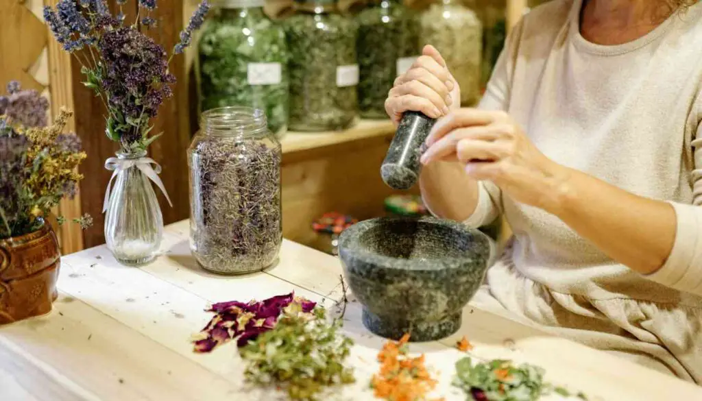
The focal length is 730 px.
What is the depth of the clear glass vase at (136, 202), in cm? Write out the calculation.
Edge pixels: (139, 154), (135, 265)
True span ≈ 18.8 cm
Span in pixels = sqrt((139 - 135)^2 + (265 - 154)^2) = 111 px
Distance from the camera = focal length * true span / span in pixels = 730 * 18.8 / 111 = 123.6 cm
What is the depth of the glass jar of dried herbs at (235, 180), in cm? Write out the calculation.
Edge pixels: (235, 106), (234, 273)
True span ≈ 27.3 cm
Span in pixels = sqrt((235 - 234)^2 + (273 - 106)^2) = 167 px
Distance from the camera = focal length * true span / span in pixels = 730 * 27.3 / 167 = 119.3 cm
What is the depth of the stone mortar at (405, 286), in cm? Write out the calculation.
Edge pixels: (338, 254), (492, 254)
True span ≈ 20.3 cm
Span in pixels = 492 - 338 = 154 px
Distance from the camera = focal length * true span / span in pixels = 730 * 20.3 / 154 = 96.2 cm
